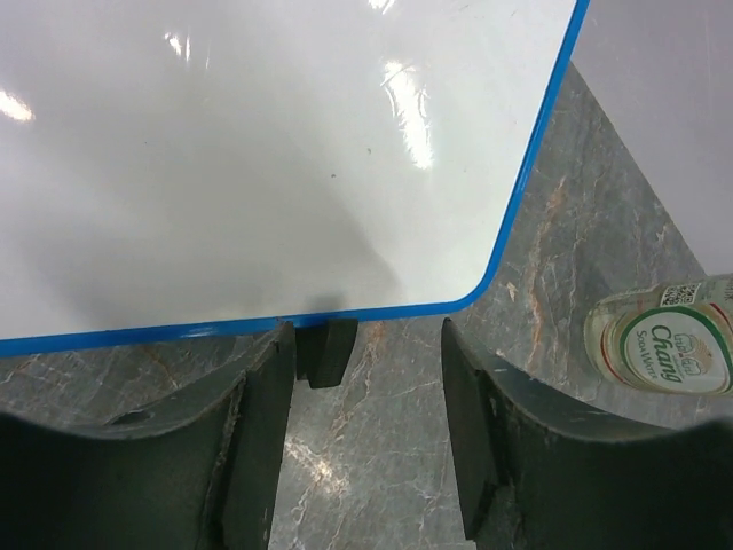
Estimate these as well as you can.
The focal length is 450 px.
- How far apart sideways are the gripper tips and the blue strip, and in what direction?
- left: 0.108 meters
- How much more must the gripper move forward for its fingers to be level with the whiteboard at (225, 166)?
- approximately 0.035 meters
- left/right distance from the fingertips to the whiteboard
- left: 0.044 meters
